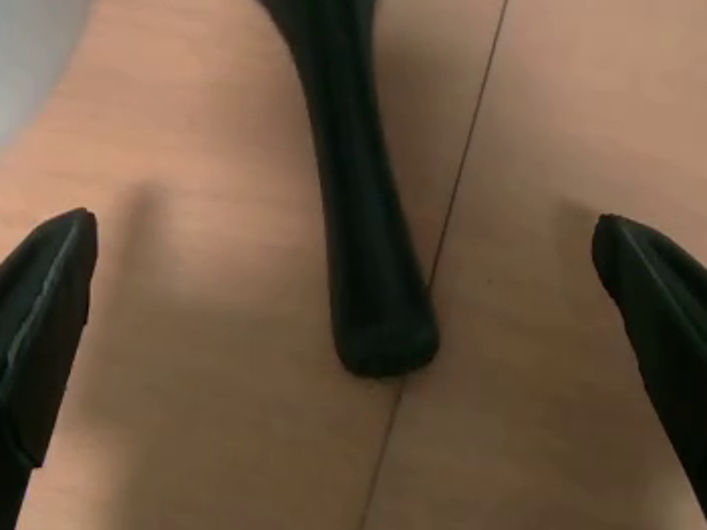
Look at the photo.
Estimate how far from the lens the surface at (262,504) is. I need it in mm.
about 129 mm
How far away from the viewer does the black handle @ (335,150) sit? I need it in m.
about 0.155 m
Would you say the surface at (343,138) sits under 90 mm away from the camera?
no
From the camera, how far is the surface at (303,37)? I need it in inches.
about 6.6 in
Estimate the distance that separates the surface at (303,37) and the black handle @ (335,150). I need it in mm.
about 35 mm
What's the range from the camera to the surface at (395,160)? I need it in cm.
about 16.2 cm
